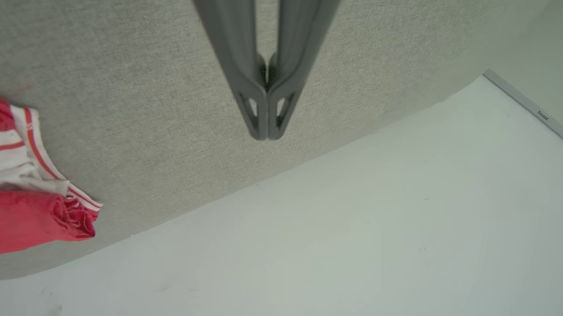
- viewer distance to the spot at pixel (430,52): 38 cm
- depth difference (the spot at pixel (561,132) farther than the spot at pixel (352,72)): 55 cm
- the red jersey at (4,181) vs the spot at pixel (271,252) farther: the spot at pixel (271,252)
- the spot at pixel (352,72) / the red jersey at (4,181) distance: 35 cm
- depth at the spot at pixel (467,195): 73 cm
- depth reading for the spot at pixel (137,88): 20 cm
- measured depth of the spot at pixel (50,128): 19 cm
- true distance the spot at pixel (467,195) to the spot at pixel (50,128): 88 cm
